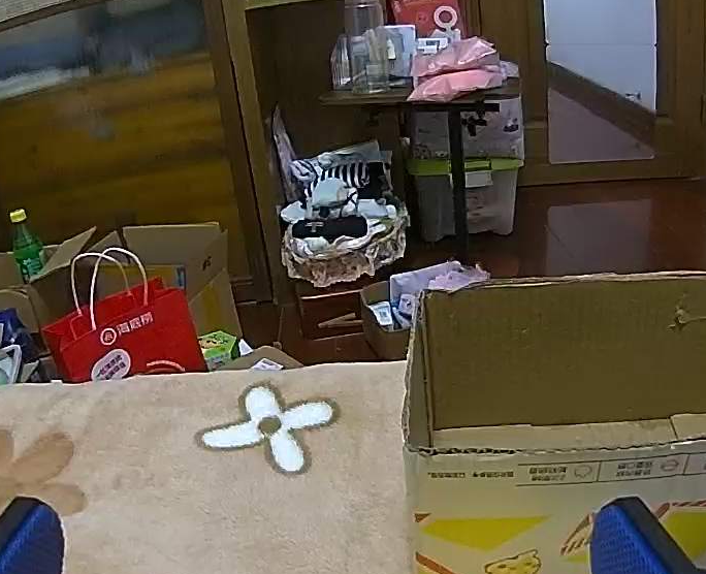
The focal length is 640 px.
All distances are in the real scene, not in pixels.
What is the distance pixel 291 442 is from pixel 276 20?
122.0 centimetres

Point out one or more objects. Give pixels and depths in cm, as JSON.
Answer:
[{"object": "small table", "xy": [457, 147], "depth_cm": 132.6}, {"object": "flowered brown blanket", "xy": [131, 525], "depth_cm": 37.0}, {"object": "open cardboard box", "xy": [637, 464], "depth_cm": 24.1}, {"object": "red paper bag", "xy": [131, 345], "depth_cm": 96.2}]

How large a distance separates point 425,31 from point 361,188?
52.7cm

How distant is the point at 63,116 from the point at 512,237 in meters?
1.198

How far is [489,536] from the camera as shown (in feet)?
0.894

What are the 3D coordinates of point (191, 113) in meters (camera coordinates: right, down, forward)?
(-0.355, -0.389, 1.351)

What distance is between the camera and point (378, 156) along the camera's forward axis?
1580 mm

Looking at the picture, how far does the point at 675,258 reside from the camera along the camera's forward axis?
1552 millimetres

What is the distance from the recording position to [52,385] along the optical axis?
20.57 inches

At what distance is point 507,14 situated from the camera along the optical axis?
1758mm

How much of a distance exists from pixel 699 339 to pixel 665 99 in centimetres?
185.5

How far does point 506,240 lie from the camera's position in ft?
5.632

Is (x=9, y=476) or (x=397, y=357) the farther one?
(x=397, y=357)

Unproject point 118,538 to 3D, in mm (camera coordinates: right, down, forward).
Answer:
(-148, 158, 361)

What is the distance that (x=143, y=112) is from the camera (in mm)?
1358

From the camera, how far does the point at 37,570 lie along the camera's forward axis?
0.288 ft

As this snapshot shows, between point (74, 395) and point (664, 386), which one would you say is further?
point (74, 395)

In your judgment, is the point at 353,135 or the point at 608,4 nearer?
the point at 353,135
